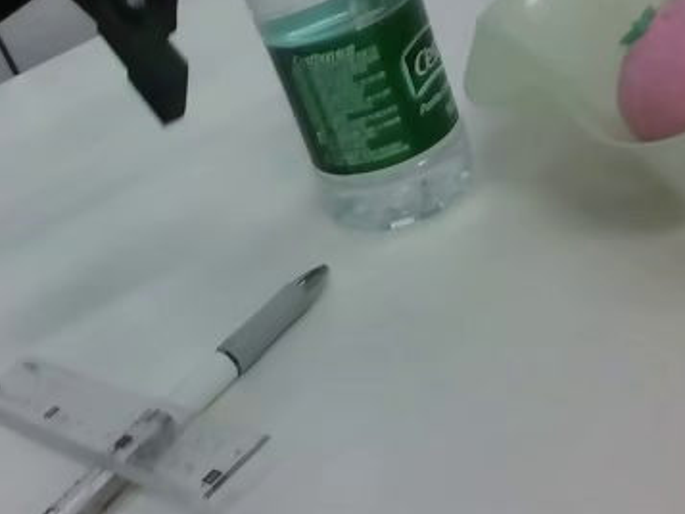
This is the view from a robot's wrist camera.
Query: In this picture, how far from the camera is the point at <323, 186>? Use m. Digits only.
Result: 0.445
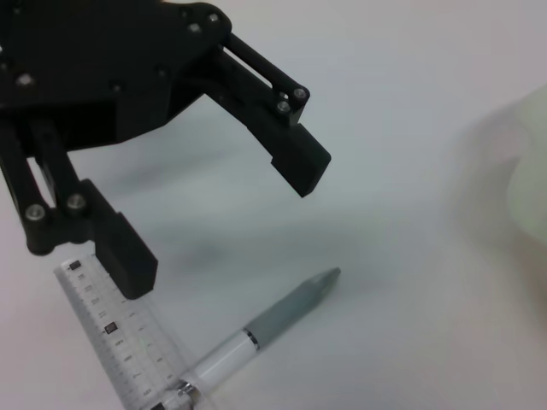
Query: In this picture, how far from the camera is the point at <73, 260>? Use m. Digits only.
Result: 0.272
